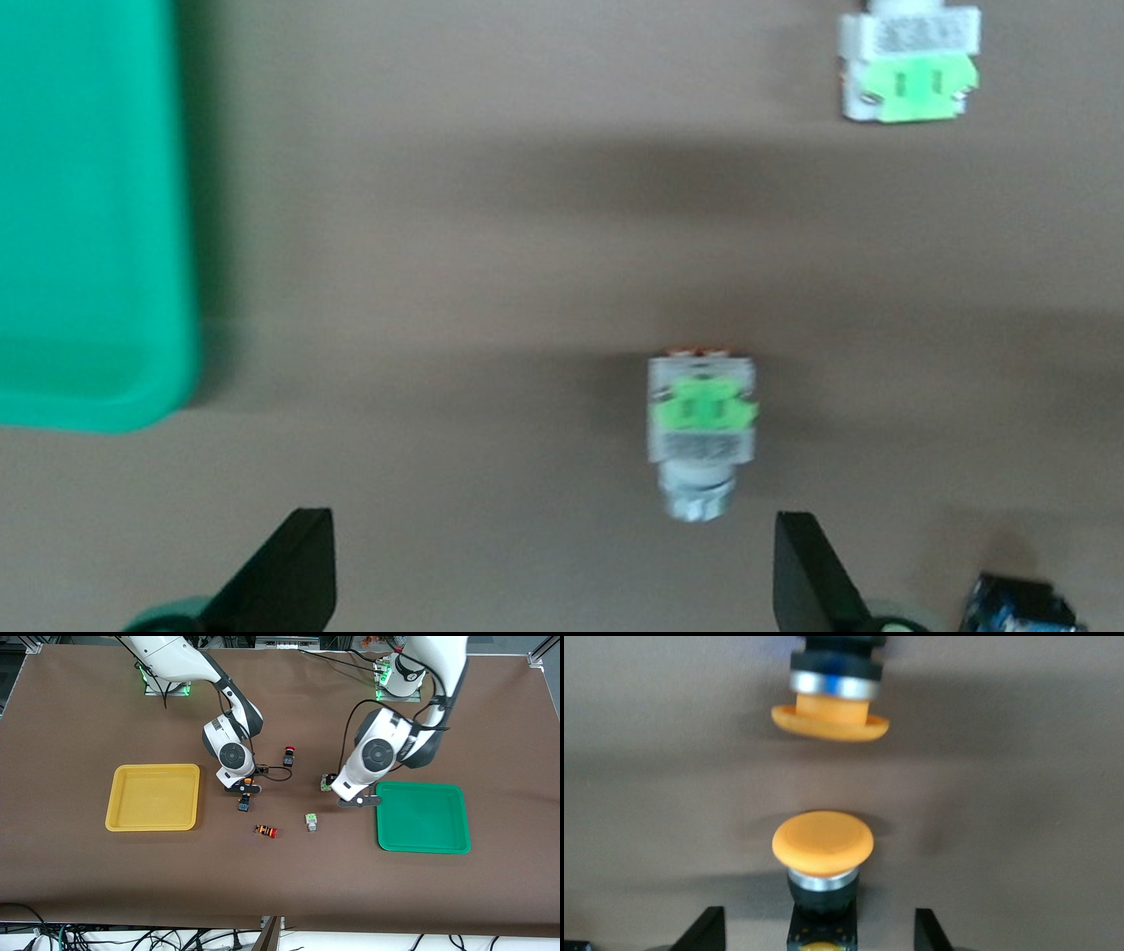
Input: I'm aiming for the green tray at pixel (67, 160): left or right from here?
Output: Going by the photo, left.
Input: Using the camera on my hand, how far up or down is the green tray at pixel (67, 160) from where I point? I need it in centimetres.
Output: Moving 8.4 centimeters up aligns it.
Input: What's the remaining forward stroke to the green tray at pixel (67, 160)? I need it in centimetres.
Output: 12.1 centimeters from the fingertips.
